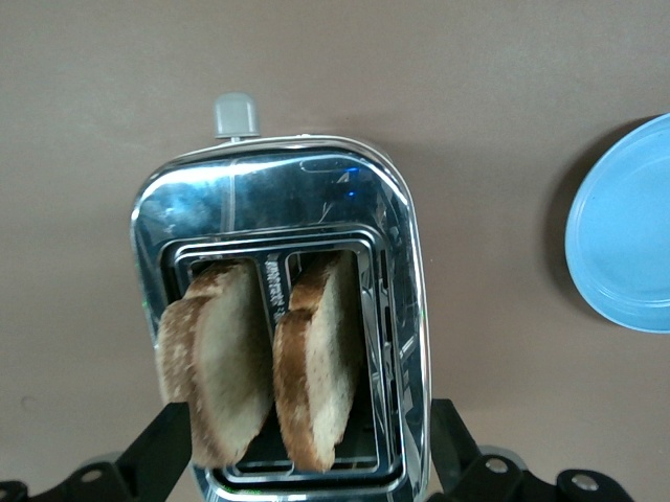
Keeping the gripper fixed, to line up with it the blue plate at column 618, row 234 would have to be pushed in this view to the left.
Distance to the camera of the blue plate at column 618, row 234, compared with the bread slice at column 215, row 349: farther.
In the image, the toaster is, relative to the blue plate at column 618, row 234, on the left.
